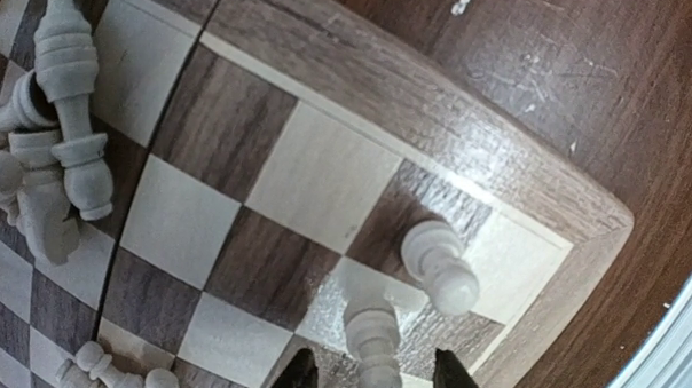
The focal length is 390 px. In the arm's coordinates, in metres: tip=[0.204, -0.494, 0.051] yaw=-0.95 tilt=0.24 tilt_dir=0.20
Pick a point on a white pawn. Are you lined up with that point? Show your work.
White pawn: pixel (432, 251)
Going straight down, the gripper lands at: (376, 368)
Error right in the picture ≈ 0.012 m
Error up in the picture ≈ 0.033 m
Picture right, in the arm's axes = (cos(yaw), sin(yaw)) = (cos(-0.95), sin(-0.95)) = (0.582, -0.813)
Picture up, in the arm's axes = (-sin(yaw), cos(yaw)) = (0.813, 0.582)
Move = error right * picture right + error up * picture up = 0.012 * (0.582, -0.813) + 0.033 * (0.813, 0.582) = (0.034, 0.009) m
Target = tip + move = (0.204, -0.494) + (0.034, 0.009) = (0.238, -0.485) m
Distance to move = sqrt(0.034^2 + 0.009^2) = 0.035 m
Lined up (within 0.02 m)? 0.035 >= 0.02, so no
